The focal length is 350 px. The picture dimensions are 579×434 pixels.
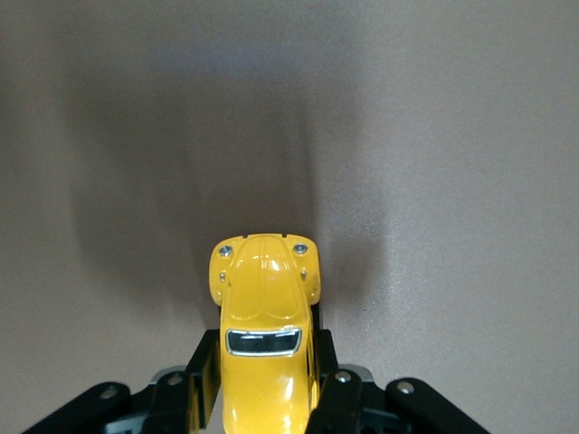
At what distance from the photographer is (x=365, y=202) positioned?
0.154m

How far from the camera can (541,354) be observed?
0.534 feet

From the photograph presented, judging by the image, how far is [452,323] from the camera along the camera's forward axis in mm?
162

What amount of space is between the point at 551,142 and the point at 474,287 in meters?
0.070

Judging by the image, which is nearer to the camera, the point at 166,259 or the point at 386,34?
the point at 386,34

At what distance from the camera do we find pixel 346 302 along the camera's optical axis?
0.532 ft

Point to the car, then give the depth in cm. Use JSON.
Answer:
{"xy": [264, 343], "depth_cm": 12.4}

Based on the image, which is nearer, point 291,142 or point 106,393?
point 106,393

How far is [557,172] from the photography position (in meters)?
0.148

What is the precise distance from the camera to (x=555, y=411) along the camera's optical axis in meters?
0.167

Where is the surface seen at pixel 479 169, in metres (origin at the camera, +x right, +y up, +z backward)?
(0.080, 0.021, -0.149)

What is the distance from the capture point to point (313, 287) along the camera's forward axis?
0.141 meters

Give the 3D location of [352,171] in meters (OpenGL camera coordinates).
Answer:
(0.026, 0.020, -0.152)

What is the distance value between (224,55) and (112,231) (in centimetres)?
9.3

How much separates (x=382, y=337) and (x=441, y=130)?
0.319 feet

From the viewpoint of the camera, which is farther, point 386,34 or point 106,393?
point 386,34

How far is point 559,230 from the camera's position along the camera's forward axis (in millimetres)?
152

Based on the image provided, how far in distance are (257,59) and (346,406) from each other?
13.1cm
